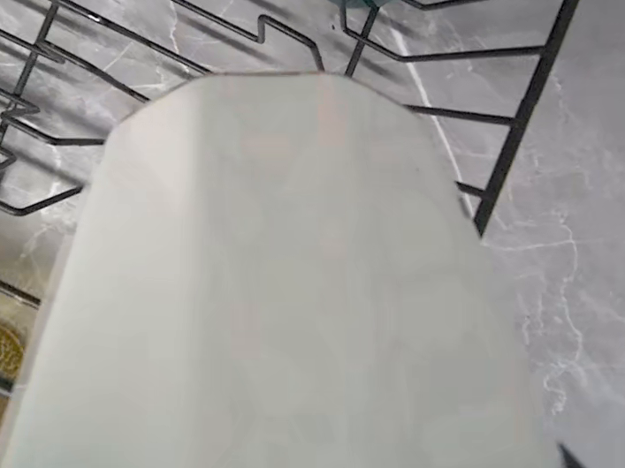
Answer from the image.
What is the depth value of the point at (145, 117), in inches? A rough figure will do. 4
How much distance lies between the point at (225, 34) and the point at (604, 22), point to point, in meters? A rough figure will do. 0.20
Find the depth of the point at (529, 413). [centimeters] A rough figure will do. 9
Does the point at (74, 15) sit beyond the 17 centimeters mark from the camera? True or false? True.
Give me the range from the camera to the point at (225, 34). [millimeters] 300
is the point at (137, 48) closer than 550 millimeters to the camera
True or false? True.
